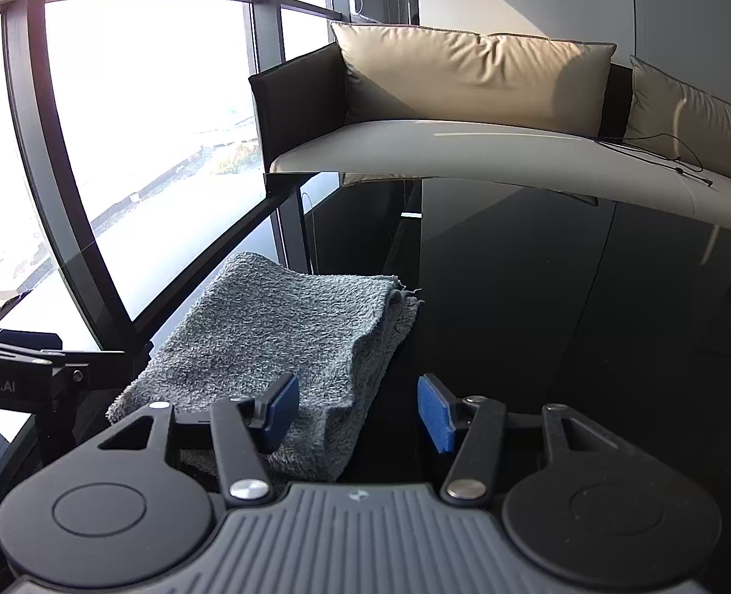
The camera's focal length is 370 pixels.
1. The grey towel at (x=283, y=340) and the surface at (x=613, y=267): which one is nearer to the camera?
The grey towel at (x=283, y=340), it seems.
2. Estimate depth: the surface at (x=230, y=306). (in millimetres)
That's 191 mm.
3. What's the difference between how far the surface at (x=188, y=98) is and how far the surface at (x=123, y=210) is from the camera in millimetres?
It's 258 mm deeper.
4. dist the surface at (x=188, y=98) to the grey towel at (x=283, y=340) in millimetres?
It's about 1739 mm.
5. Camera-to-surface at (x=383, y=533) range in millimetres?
Looks like 48 mm.
